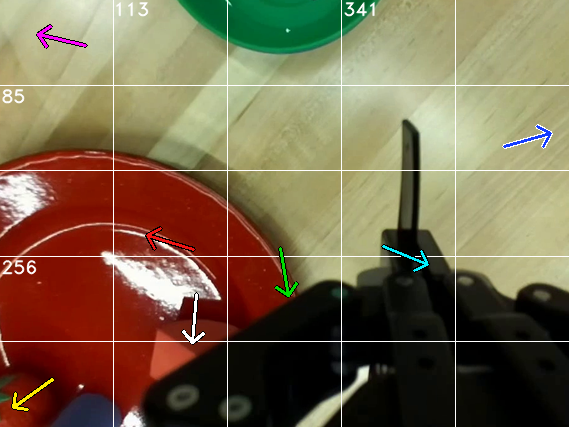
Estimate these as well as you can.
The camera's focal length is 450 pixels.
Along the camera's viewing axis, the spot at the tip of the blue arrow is 27 centimeters out.
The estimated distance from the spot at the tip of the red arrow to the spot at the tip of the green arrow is 10 centimeters.
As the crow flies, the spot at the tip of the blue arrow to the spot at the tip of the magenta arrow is 32 centimeters.
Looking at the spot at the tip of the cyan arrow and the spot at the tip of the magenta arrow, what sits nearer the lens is the spot at the tip of the cyan arrow.
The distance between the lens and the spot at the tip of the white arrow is 28 centimeters.
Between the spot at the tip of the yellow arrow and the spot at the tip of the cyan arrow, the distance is 29 centimeters.
